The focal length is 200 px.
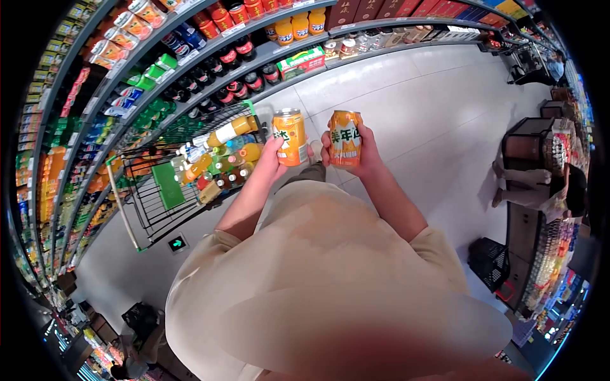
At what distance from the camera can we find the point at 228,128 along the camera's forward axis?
826 millimetres

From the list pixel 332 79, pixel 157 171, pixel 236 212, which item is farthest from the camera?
pixel 332 79

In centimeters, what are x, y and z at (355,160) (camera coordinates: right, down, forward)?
(9.9, -6.7, 37.6)

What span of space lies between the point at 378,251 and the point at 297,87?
1544 millimetres

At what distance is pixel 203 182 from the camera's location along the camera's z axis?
989mm

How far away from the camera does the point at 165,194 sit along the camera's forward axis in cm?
88.9

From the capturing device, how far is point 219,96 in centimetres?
109.5

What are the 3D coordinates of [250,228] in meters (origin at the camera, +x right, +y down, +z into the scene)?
(-0.135, 0.083, 0.453)

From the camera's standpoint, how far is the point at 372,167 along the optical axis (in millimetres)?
396

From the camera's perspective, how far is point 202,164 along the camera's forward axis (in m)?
0.961

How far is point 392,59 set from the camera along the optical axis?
1389 millimetres

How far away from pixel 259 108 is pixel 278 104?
0.160m

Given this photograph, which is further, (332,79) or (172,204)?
(332,79)

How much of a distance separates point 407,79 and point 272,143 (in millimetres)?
1874

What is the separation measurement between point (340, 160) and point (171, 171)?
3.363ft

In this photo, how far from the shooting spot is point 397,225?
396 millimetres

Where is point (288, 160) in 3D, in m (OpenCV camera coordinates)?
(-0.036, -0.068, 0.389)

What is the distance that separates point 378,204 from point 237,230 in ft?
1.076

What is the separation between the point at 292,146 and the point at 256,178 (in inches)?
4.14

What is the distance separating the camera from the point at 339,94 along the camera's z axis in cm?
148.6

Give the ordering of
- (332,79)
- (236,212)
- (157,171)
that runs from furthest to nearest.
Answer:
(332,79), (157,171), (236,212)

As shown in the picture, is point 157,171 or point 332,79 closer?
point 157,171
